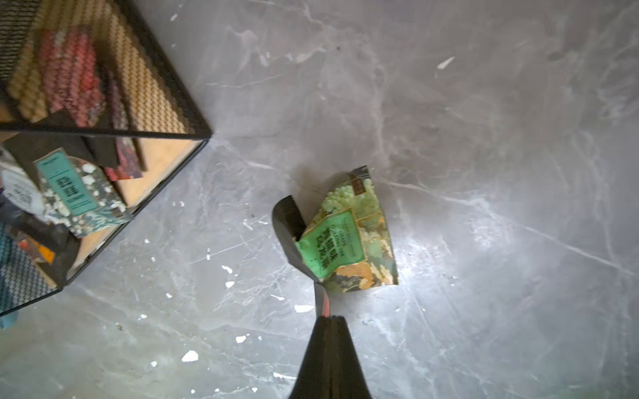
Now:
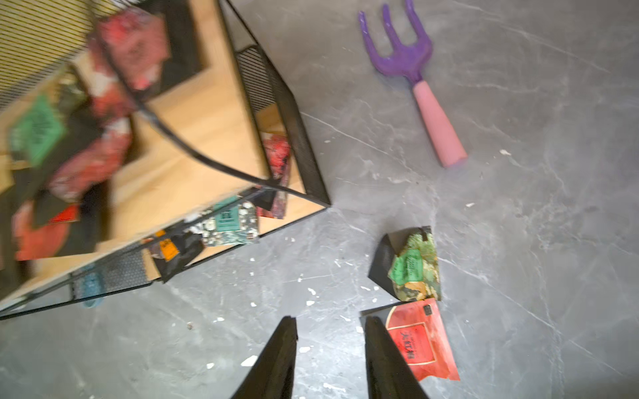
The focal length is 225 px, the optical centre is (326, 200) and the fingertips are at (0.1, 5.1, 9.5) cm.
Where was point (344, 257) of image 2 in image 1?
[254, 215]
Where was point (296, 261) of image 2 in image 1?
[195, 233]
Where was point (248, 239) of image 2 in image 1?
[118, 217]
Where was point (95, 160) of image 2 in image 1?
out of view
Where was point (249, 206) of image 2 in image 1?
[92, 169]
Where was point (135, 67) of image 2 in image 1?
out of view
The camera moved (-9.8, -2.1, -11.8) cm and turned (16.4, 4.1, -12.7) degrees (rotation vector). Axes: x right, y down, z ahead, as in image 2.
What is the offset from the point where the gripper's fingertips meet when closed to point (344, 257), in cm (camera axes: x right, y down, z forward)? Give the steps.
Same point in image 1: (254, 215)
Lens distortion: small
Corrected for the turn = (254, 215) rotated by (-16.4, -4.1, 12.7) degrees = (222, 264)
Disparity in x = 222 - 344 = -122 px
Pixels from centre = 222 - 326 = -104 px
Depth = (focal length * move right - pixels from centre * move ahead) / disparity = (225 * (-9.8) - (-104) * (-11.8)) / (-122) = (-2205 - 1227.2) / (-122) = -3432.2 / (-122) = 28.1 cm
Right of the camera: about 2.3 cm
Down from the camera: about 6.7 cm
From the fingertips = (right, down, depth) - fingertips = (2.3, 6.7, 28.1) - (0.1, 5.1, 9.5) = (2.2, 1.6, 18.6) cm
Would closing now pinch that exact spot? no
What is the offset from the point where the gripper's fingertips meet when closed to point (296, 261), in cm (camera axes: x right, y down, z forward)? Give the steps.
Same point in image 1: (195, 233)
Lens distortion: small
Corrected for the turn = (195, 233) rotated by (-16.4, -4.1, 12.7) degrees = (150, 270)
Disparity in x = 150 - 296 = -146 px
Pixels from centre = 150 - 326 = -176 px
Depth = (focal length * move right - pixels from centre * move ahead) / disparity = (225 * (-9.8) - (-176) * (-11.8)) / (-146) = (-2205 - 2076.8) / (-146) = -4281.8 / (-146) = 29.3 cm
Right of the camera: about -3.9 cm
Down from the camera: about 7.5 cm
From the fingertips = (right, down, depth) - fingertips = (-3.9, 7.5, 29.3) - (0.1, 5.1, 9.5) = (-4.0, 2.4, 19.8) cm
Would closing now pinch that exact spot? no
